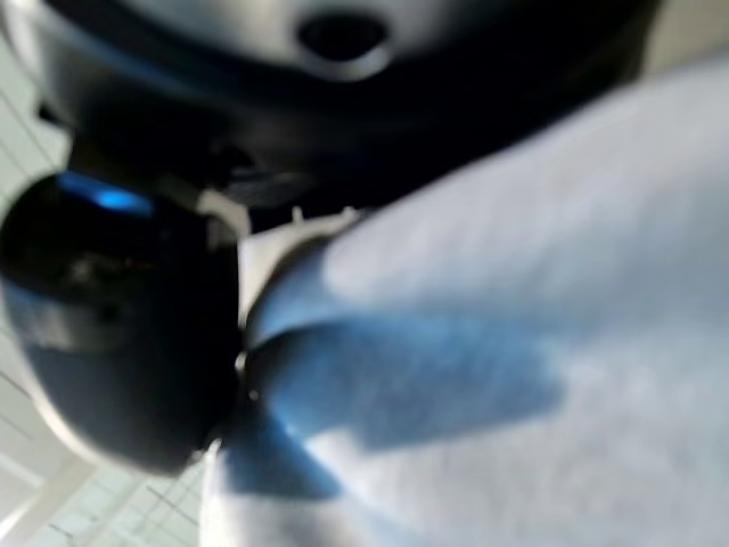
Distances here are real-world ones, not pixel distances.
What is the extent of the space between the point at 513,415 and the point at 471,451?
0.033ft

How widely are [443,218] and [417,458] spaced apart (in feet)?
0.149

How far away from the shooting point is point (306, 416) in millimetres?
70

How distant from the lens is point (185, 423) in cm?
7.0

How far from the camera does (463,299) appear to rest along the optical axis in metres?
0.063

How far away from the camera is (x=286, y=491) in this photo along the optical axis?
0.069 m

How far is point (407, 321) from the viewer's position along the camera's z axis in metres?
0.067

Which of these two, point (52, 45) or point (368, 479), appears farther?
point (368, 479)

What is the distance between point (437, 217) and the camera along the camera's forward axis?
0.064 metres

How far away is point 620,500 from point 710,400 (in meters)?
0.021

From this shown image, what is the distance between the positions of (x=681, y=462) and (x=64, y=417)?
0.106 m

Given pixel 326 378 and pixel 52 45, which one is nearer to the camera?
pixel 52 45

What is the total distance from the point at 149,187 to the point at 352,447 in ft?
0.195

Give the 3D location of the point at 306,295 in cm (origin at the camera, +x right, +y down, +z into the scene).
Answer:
(-1.1, 0.2, 6.9)

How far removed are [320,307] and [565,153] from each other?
0.051m

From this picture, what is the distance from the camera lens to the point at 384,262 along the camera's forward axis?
0.066 m

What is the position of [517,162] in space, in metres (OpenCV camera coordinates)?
(0.027, -0.022, 0.061)

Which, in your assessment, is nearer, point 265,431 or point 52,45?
point 52,45

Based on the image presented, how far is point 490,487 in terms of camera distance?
0.062 meters

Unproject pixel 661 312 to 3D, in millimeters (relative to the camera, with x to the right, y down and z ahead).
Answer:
(48, 4, 56)

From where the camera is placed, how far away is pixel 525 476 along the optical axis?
0.061 m
